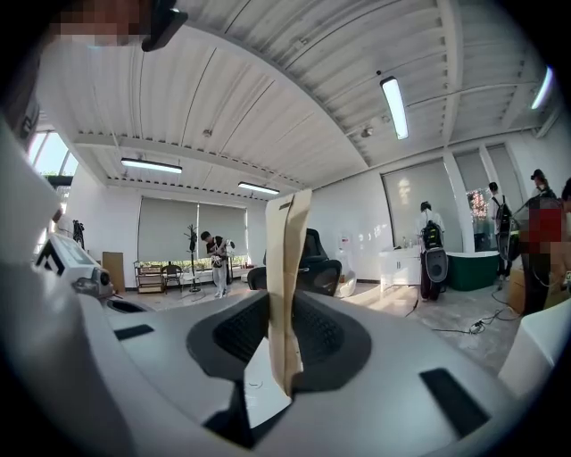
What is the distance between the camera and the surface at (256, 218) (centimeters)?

461.6 centimeters

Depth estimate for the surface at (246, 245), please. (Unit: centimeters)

453.8 centimeters

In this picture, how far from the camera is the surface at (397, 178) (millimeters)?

2451 millimeters

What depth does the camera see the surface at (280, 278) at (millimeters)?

90 millimeters

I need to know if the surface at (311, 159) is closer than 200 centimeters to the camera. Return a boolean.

False

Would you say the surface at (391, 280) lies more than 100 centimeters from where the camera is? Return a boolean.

True

